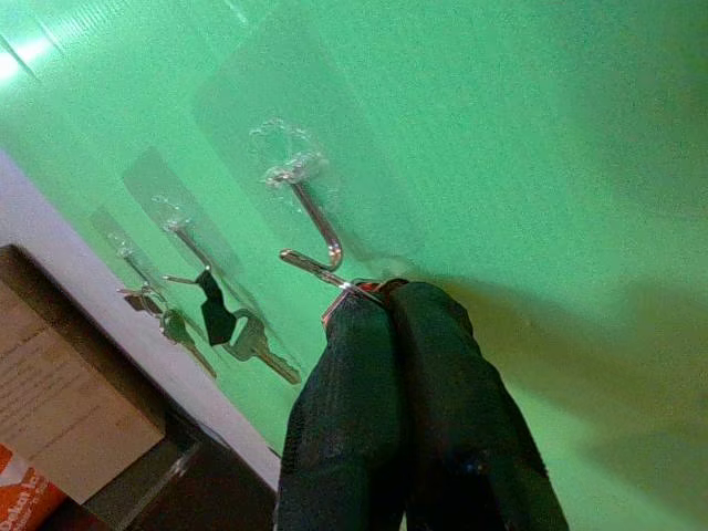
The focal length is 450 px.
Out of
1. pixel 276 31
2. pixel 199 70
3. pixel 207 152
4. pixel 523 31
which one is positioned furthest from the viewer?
pixel 207 152

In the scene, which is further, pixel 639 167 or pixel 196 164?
pixel 196 164

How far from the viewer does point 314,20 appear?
0.261ft

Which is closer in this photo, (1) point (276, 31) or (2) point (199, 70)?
(1) point (276, 31)

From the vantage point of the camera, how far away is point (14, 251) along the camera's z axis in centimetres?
71.0

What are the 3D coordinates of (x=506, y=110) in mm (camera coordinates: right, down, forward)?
(24, -24, 69)

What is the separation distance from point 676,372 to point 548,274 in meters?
0.029

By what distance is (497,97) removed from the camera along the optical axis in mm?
69

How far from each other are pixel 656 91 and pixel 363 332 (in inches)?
2.19

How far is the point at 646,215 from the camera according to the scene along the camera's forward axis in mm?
67

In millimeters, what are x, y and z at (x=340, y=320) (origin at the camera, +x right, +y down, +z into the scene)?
(-3, 11, 88)

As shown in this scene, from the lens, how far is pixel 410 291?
0.098 metres

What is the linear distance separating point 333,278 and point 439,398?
5.4 centimetres

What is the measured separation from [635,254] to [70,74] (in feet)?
0.597

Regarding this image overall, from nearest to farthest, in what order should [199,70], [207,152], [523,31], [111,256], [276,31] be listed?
[523,31] → [276,31] → [199,70] → [207,152] → [111,256]

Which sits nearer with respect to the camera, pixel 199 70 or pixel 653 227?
pixel 653 227

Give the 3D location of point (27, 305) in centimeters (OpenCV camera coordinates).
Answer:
(-48.0, 6.2, 65.3)

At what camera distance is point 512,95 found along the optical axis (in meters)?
0.067

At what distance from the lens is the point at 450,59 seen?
7.0cm

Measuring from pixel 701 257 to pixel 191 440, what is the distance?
77.1 cm

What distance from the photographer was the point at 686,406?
0.281 feet

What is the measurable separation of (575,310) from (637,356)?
14mm

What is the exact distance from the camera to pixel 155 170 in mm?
163
